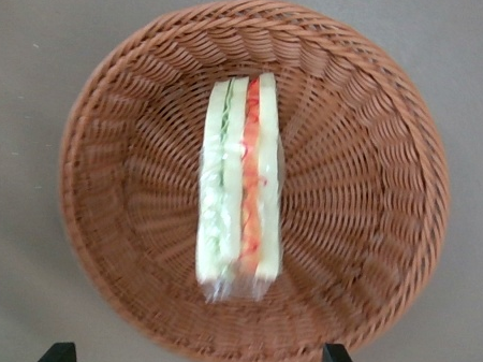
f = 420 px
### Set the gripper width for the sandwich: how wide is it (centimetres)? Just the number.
5

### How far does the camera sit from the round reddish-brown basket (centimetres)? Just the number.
33

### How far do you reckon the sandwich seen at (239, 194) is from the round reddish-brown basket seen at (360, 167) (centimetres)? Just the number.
12

